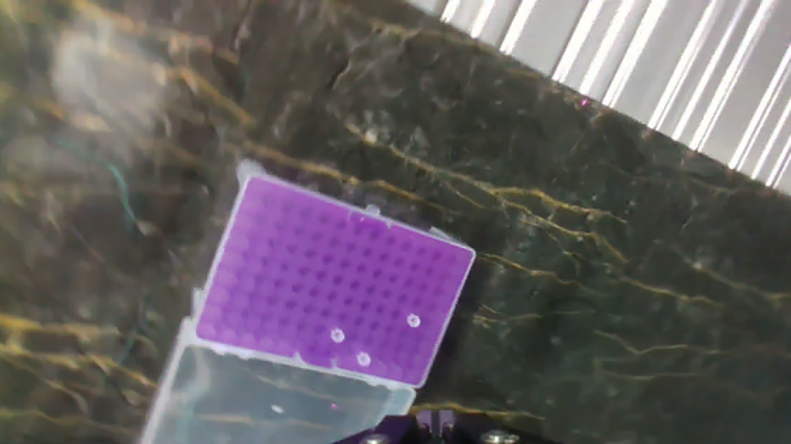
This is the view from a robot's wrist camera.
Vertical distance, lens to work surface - 33.1 cm
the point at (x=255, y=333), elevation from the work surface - 4.3 cm
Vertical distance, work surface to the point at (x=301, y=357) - 4.3 cm
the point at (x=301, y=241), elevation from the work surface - 4.3 cm
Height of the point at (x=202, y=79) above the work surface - 0.0 cm
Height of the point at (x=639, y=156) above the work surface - 0.0 cm
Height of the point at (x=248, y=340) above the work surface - 4.3 cm
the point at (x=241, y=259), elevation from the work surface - 4.3 cm
